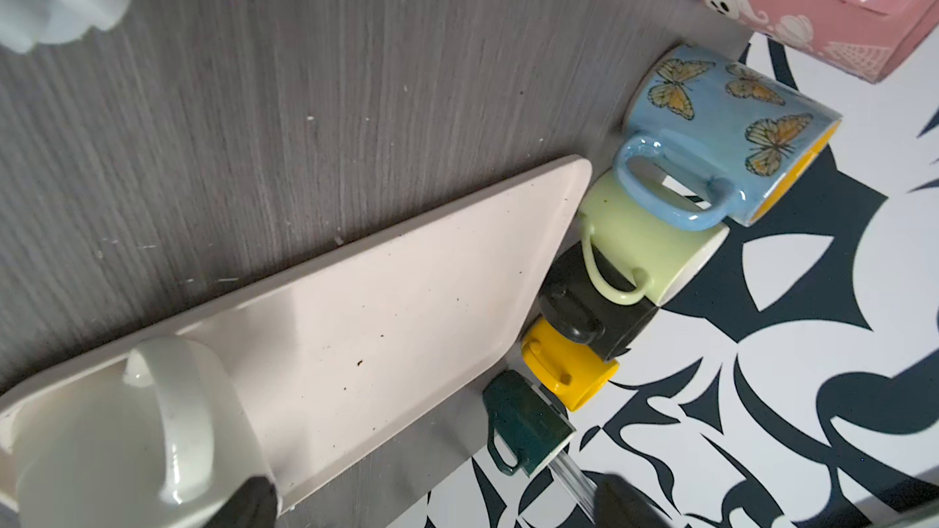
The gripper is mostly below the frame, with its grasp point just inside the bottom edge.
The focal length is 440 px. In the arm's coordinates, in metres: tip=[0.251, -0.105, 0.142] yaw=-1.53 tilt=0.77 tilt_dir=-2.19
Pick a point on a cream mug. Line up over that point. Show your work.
Cream mug: at (121, 473)
Going straight down, the gripper lands at: (198, 150)
Error right in the picture ~ -0.074 m
Error up in the picture ~ -0.066 m
Picture right, in the arm's axes = (cos(yaw), sin(yaw)) = (cos(-1.53), sin(-1.53)) = (0.041, -0.999)
Picture up, in the arm's axes = (-sin(yaw), cos(yaw)) = (0.999, 0.041)
Move = error right * picture right + error up * picture up = -0.074 * (0.041, -0.999) + (-0.066) * (0.999, 0.041) = (-0.069, 0.071) m
New position = tip + move = (0.251, -0.105) + (-0.069, 0.071) = (0.182, -0.034) m
Length of the move = sqrt((-0.069)**2 + 0.071**2) = 0.099 m
Lined up before the move (within 0.02 m)? 0.099 >= 0.02, so no
